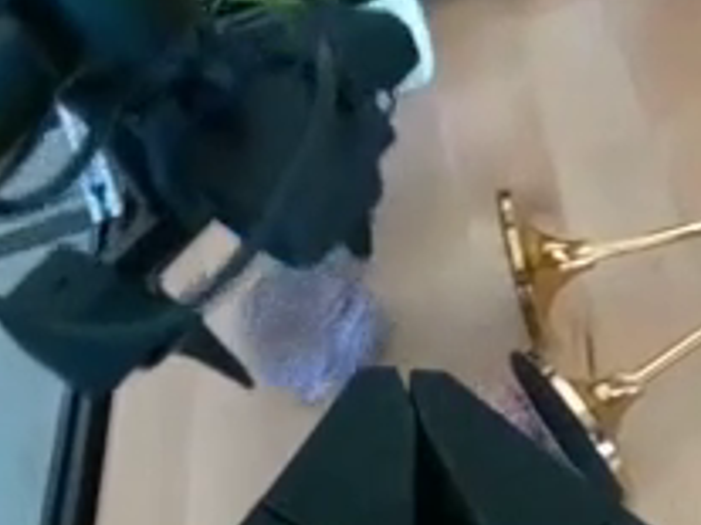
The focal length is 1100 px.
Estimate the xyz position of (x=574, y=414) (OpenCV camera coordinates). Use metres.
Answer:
(0.076, 0.052, 0.382)

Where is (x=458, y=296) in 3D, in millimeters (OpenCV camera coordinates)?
(48, 15, 502)

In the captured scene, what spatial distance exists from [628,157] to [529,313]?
12.2cm

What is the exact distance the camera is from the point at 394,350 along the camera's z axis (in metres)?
0.497

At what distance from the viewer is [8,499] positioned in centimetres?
169.8

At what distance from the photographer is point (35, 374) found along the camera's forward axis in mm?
1855

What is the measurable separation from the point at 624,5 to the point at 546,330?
8.37 inches

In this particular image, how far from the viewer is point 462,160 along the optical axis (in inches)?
21.98

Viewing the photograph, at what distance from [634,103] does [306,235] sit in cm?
23.9

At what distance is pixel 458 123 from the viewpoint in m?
0.576

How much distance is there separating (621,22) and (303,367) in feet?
0.841

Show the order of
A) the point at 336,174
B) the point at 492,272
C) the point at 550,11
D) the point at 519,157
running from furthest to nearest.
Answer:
1. the point at 550,11
2. the point at 519,157
3. the point at 492,272
4. the point at 336,174

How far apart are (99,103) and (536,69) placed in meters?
0.288

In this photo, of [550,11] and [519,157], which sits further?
[550,11]

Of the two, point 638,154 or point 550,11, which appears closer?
point 638,154

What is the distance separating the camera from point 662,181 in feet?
1.638

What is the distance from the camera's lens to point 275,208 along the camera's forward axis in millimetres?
358

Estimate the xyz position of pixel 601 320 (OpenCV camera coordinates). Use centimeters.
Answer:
(10.4, 2.4, 46.3)

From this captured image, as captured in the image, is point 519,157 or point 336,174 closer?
point 336,174

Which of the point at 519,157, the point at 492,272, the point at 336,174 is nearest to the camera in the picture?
the point at 336,174

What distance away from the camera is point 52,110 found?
1.130 feet

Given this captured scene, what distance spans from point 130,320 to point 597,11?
1.100ft

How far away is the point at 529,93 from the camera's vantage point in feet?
1.867
